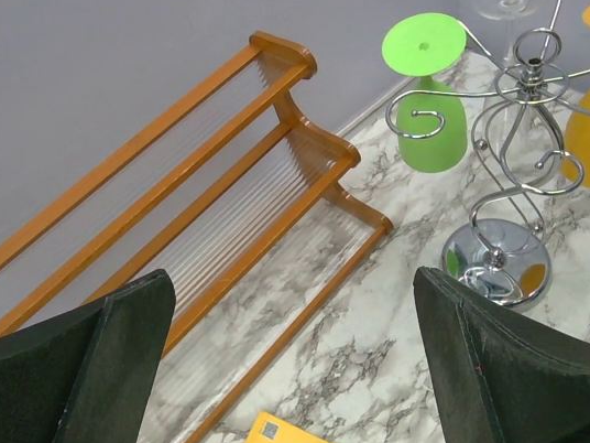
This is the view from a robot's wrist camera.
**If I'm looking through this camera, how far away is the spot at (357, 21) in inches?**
~28.7 inches

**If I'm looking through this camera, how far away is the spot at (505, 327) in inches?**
~3.5 inches

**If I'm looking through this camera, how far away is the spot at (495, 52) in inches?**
~34.4 inches

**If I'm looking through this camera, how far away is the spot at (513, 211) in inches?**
~25.3 inches

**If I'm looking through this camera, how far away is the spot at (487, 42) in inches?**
~34.6 inches

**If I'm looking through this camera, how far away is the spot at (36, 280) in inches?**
~19.3 inches

